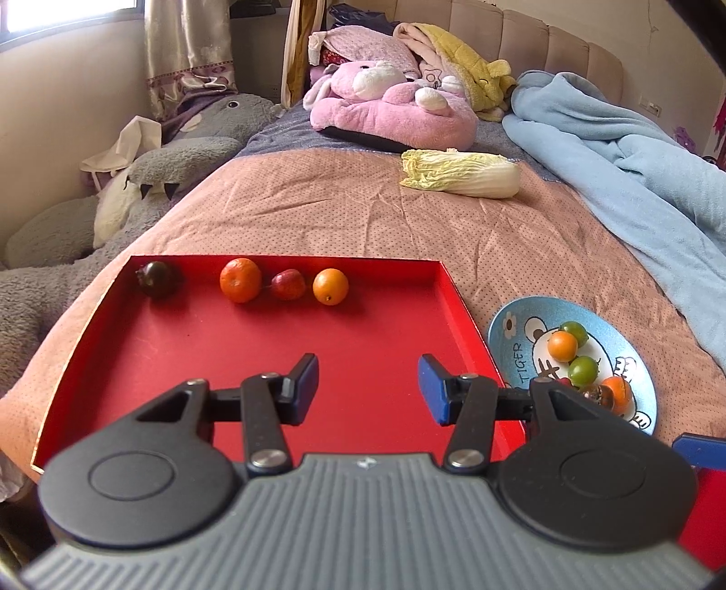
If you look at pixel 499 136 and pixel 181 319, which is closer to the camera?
pixel 181 319

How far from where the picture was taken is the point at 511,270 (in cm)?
40.2

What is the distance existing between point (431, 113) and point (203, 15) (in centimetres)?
123.2

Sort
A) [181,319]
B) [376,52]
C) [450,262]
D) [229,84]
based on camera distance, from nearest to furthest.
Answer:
[181,319]
[450,262]
[376,52]
[229,84]

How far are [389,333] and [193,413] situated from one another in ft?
0.784

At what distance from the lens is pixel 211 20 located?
3.349ft

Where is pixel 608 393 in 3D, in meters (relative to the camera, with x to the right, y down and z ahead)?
(0.207, 0.099, 0.224)

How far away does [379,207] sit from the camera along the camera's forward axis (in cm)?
47.5

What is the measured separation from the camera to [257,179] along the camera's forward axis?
1.622 ft

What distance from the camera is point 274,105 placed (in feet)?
4.124

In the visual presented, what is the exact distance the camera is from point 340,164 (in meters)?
0.572

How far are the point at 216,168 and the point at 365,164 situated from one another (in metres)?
0.517

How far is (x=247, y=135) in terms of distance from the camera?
3.695 feet

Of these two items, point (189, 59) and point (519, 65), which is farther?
point (519, 65)

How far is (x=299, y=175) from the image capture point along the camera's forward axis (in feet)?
1.702

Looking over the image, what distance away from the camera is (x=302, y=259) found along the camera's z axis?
325 mm

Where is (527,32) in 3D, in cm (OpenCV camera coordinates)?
(95.3, -147.4, 144.4)

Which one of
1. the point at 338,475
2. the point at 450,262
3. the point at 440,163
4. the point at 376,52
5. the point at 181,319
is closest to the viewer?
the point at 338,475

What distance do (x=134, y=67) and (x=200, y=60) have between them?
0.312 metres

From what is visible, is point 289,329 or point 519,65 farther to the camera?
point 519,65

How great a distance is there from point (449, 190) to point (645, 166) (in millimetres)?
446

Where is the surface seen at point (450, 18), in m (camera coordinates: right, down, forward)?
(0.466, -1.479, 1.446)

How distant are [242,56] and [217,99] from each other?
532mm
